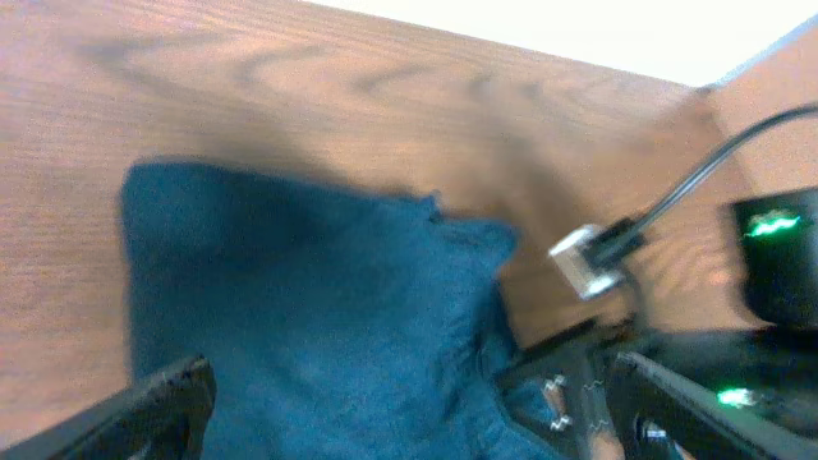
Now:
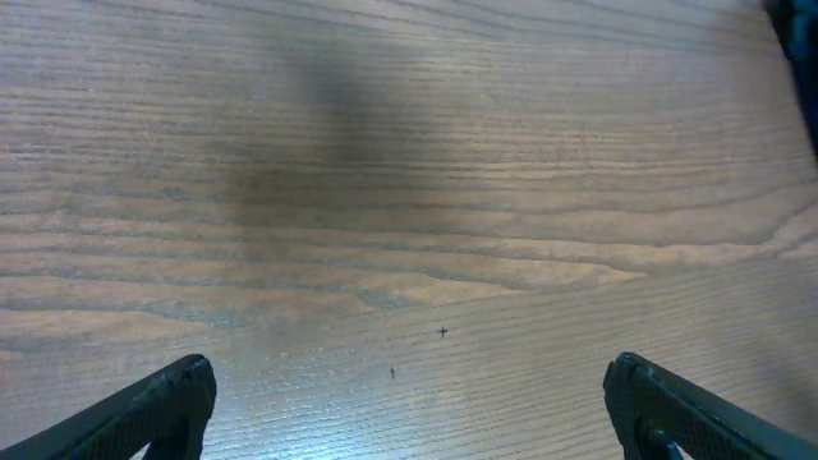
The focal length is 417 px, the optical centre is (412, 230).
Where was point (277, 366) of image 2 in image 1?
out of view
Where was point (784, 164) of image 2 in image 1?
hidden
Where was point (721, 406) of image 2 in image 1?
on the gripper
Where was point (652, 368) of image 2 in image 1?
on the gripper
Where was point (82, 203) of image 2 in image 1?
out of view
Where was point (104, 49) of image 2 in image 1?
out of view
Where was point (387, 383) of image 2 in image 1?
out of view
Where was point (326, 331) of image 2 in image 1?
hidden
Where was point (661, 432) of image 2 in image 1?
on the gripper
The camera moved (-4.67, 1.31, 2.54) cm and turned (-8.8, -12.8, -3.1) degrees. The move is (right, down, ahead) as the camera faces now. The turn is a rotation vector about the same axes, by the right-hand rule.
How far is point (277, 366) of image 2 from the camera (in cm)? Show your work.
In image 1: out of view, so can't triangulate
Estimated depth ≈ 22.4 cm
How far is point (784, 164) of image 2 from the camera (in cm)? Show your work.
In image 1: hidden, so can't triangulate
Estimated depth ≈ 36.7 cm
